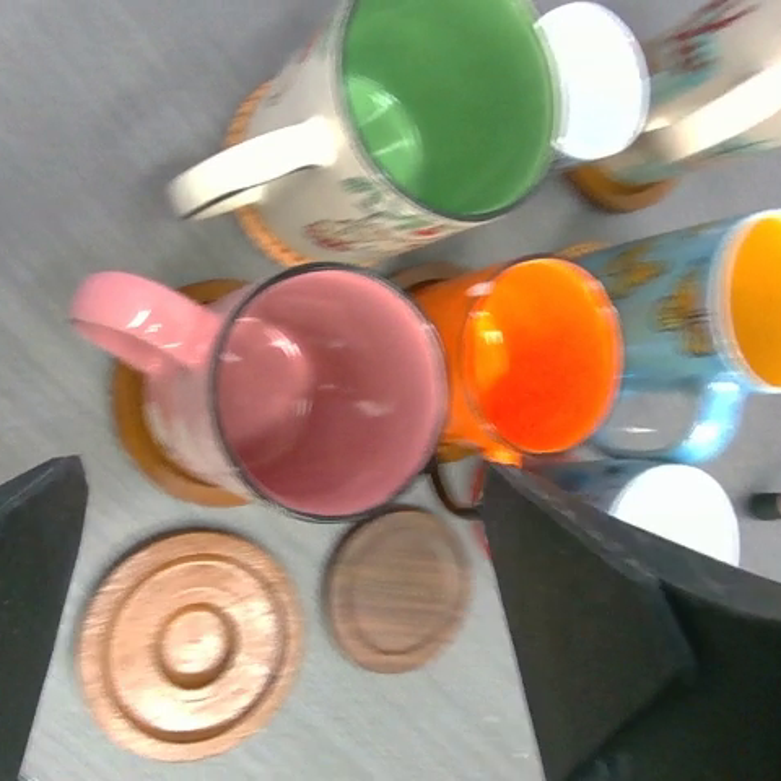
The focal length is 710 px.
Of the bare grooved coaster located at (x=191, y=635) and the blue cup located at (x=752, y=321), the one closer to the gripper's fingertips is the bare grooved coaster.
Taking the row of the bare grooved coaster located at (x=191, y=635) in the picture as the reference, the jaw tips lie above it.
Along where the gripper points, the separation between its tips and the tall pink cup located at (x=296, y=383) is 13.6 centimetres.
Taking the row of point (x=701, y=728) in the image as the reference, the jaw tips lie above it.
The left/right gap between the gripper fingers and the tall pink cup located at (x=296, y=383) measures 0.5 centimetres to the right.
